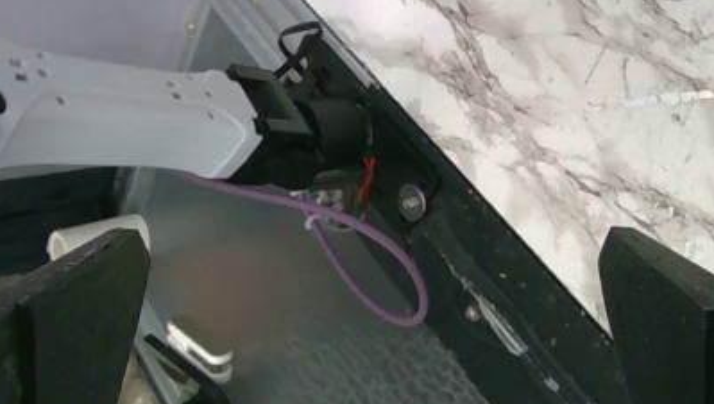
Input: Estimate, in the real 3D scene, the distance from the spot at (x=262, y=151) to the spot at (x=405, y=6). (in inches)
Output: 6.8 in.
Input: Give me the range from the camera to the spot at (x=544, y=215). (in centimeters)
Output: 54.7 cm.
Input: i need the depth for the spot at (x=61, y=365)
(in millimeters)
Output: 114 mm.
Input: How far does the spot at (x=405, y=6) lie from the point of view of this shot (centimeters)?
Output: 61.2 cm.
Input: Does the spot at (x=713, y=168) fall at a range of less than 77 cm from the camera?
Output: Yes.
